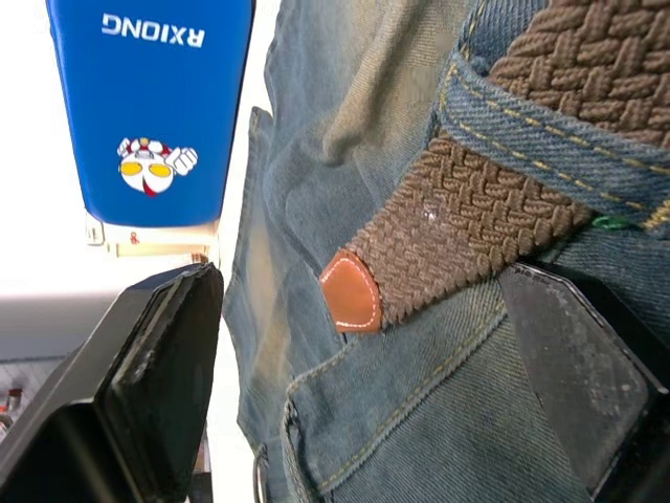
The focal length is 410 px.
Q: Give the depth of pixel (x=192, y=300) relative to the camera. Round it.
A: approximately 8 centimeters
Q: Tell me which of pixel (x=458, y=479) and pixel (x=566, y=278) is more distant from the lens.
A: pixel (x=458, y=479)
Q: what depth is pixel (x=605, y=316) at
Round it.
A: approximately 6 centimeters
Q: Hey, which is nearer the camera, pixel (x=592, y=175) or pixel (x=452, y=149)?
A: pixel (x=592, y=175)
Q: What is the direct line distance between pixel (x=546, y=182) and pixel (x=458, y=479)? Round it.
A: approximately 8 centimeters
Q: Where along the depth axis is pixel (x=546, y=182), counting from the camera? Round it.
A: approximately 8 centimeters
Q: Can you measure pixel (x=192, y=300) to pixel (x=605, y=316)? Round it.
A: approximately 7 centimeters
